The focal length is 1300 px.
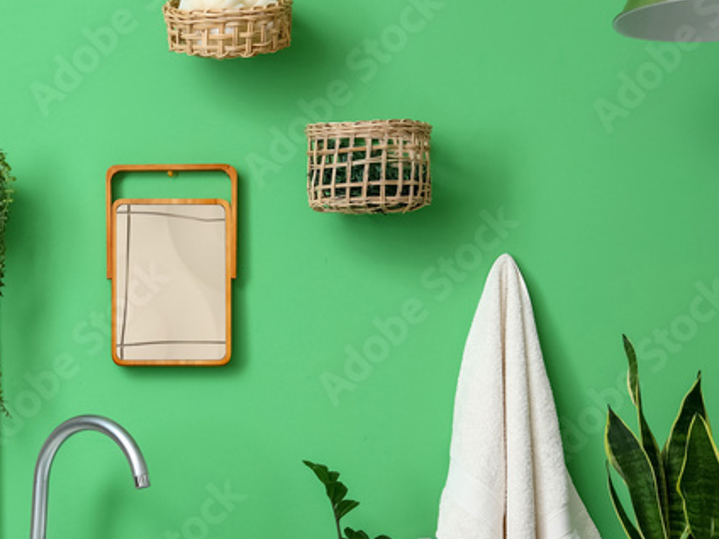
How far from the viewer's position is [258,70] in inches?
86.9

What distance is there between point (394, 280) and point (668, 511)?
58cm

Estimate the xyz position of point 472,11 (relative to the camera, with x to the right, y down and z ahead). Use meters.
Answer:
(0.19, -0.43, 2.24)

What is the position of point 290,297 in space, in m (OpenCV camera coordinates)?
(-0.12, 0.05, 2.18)

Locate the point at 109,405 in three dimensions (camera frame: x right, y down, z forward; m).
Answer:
(-0.42, 0.23, 2.14)

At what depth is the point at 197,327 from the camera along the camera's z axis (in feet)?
7.03

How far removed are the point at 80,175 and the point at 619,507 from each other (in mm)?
1018

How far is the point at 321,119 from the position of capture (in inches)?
86.9

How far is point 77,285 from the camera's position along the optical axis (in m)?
2.16

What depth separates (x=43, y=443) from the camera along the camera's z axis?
6.84 ft

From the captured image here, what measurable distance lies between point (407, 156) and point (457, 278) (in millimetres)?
257

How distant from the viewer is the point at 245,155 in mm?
2191

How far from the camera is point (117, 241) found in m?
2.15

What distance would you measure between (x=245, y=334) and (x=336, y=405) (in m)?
0.19

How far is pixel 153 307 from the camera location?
2139mm

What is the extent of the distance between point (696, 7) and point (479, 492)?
0.81 m

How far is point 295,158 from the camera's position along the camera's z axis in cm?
220

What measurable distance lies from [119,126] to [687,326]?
1008 millimetres
